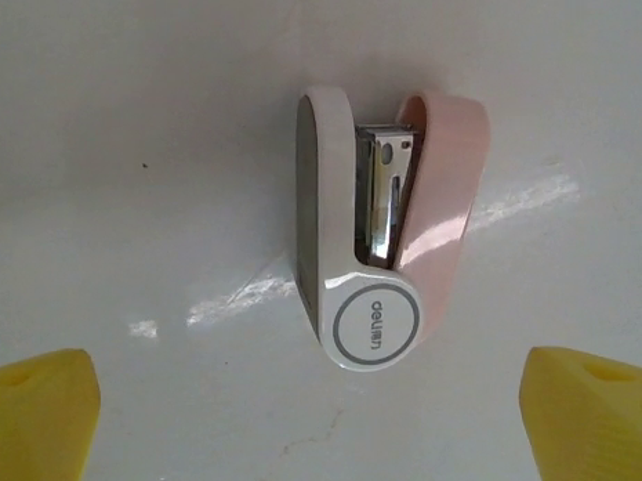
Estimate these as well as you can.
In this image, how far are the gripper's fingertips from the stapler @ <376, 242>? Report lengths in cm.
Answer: 4.0 centimetres
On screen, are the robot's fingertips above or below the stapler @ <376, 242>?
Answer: below
